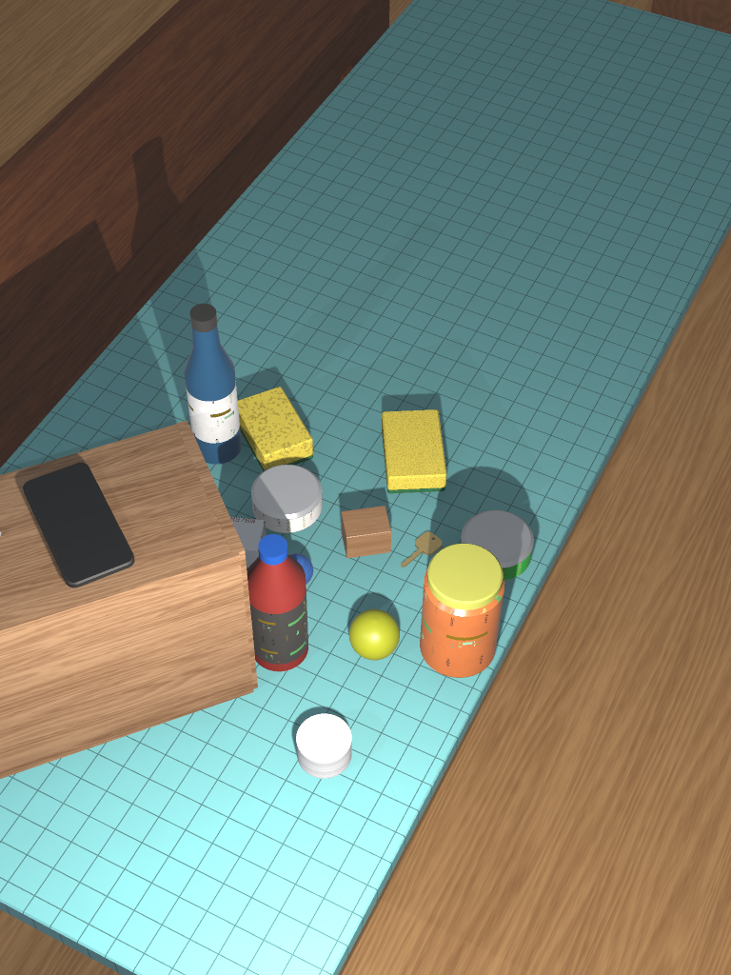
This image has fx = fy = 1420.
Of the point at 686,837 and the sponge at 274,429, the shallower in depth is the sponge at 274,429.
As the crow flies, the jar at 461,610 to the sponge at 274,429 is 0.41 m.
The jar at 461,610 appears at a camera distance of 1.48 m.
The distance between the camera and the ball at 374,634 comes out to 1.55 m.
